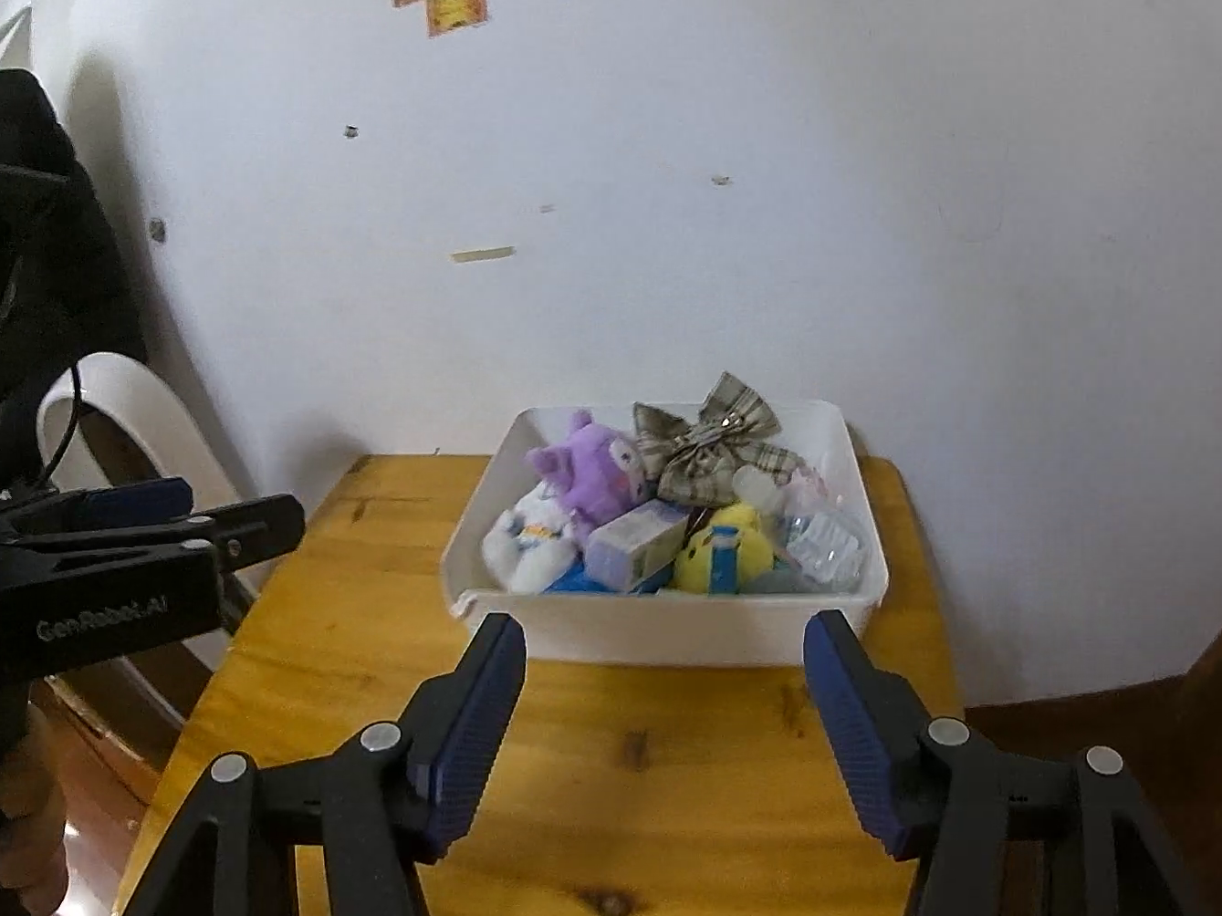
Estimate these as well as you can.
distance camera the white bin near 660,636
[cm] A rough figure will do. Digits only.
39
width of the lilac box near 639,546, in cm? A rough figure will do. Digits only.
5
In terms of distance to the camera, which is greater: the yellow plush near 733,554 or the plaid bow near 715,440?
plaid bow
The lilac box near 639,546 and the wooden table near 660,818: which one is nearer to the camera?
wooden table
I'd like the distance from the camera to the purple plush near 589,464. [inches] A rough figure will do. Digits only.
18
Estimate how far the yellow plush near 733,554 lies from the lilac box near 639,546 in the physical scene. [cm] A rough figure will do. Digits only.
7
